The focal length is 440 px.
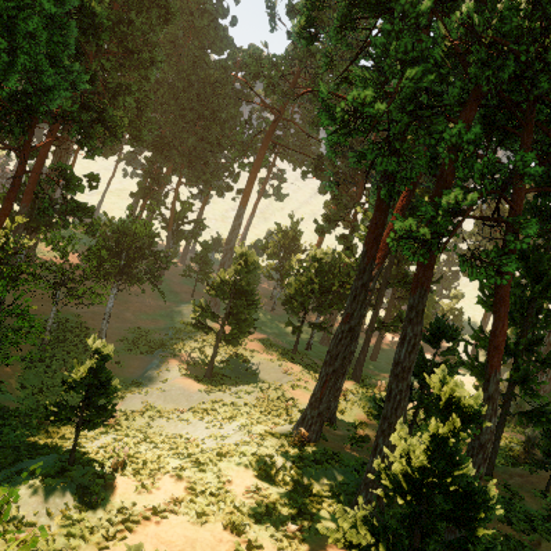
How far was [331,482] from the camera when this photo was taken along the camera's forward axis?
51.2ft

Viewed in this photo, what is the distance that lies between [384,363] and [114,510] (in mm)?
35797

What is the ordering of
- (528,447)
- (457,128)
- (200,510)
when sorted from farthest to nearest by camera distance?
(528,447), (200,510), (457,128)

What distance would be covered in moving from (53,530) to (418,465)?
8.96m

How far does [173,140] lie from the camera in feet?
155

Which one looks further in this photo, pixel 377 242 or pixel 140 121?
pixel 140 121

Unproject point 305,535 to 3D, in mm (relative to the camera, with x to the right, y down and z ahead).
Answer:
(924, 7416, 12890)

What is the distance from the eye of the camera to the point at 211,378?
29.2m

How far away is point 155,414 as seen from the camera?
23332 millimetres

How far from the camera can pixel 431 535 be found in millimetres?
9497

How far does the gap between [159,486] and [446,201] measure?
11582mm

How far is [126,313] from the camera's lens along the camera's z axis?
130 ft

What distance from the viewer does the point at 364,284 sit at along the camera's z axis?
1664cm

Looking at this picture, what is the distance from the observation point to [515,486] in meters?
18.6

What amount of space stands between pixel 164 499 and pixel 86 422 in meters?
3.11

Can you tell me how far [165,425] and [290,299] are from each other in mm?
15113

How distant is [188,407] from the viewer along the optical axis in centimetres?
2404

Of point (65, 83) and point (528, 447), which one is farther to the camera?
point (528, 447)

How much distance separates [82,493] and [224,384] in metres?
16.3

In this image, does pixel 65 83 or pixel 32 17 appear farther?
pixel 65 83

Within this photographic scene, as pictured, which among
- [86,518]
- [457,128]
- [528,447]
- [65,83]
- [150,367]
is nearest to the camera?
[457,128]

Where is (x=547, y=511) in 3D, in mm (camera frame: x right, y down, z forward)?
(11072, 9539, 17281)

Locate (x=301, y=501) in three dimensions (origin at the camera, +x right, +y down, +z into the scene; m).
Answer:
(0.89, 7.19, 14.31)
